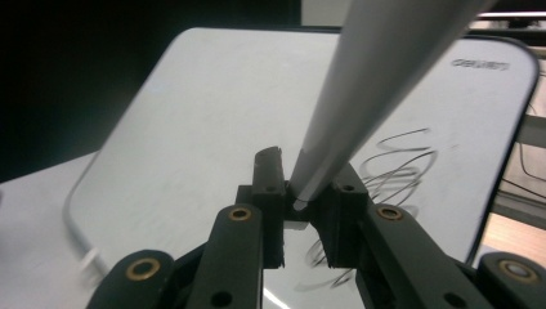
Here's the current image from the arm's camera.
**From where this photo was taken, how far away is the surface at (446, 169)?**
about 0.166 meters

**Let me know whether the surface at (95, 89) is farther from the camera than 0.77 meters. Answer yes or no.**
no

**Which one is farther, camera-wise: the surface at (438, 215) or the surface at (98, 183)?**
the surface at (98, 183)

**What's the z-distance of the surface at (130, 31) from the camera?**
about 0.660 meters

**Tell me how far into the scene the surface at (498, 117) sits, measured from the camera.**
about 0.164 meters

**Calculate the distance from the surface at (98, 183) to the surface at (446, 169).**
about 0.358 meters

